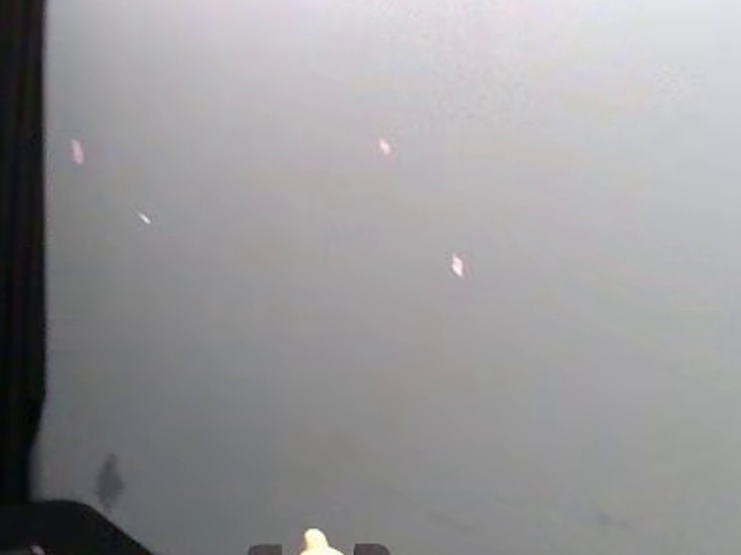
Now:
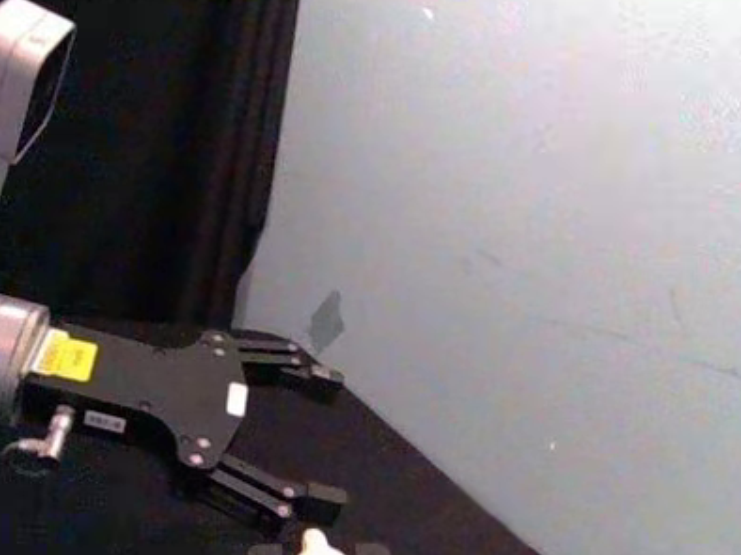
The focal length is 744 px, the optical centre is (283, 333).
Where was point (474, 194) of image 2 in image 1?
[201, 365]
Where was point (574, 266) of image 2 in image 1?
[277, 419]
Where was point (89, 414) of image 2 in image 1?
out of view
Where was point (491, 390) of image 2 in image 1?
[240, 525]
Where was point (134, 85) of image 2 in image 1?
out of view
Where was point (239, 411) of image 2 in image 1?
out of view
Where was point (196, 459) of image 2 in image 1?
out of view
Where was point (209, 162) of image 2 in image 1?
out of view
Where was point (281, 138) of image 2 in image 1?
[47, 318]
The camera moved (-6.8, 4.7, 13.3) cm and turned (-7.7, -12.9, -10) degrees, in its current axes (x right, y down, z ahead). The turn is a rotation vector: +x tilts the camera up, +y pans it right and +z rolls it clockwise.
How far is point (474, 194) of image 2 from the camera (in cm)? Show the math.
In image 1: (201, 365)
Lens distortion: small
With the camera's turn undone = (201, 365) rotated by (7.7, 12.9, 10) degrees = (373, 265)
Parallax in x = 373 - 474 = -101 px
Pixels from centre = 373 - 283 = 90 px
Depth = (focal length · move right - pixels from centre · move ahead) / parallax = (744 · (-6.8) - 90 · 13.3) / (-101) = (-5059.2 - 1197) / (-101) = -6256.2 / (-101) = 61.9 cm
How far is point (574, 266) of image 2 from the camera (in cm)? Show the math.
In image 1: (277, 419)
Lens distortion: small
With the camera's turn undone = (277, 419) rotated by (7.7, 12.9, 10) degrees = (440, 332)
Parallax in x = 440 - 574 = -134 px
Pixels from centre = 440 - 283 = 157 px
Depth = (focal length · move right - pixels from centre · move ahead) / parallax = (744 · (-6.8) - 157 · 13.3) / (-134) = (-5059.2 - 2088.1) / (-134) = -7147.3 / (-134) = 53.3 cm
